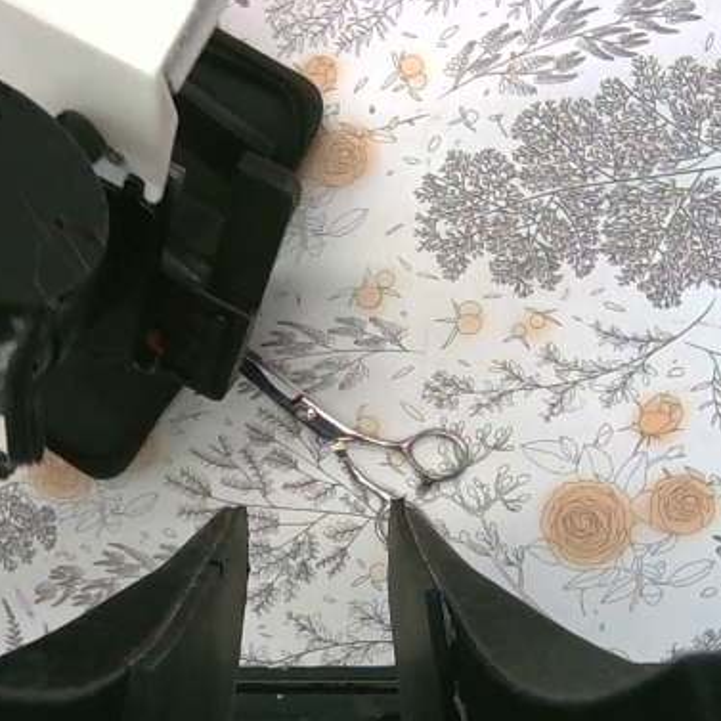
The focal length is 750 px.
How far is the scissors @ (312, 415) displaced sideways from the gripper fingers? Left 0.5 centimetres
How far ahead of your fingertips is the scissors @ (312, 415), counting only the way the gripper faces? 15.4 centimetres
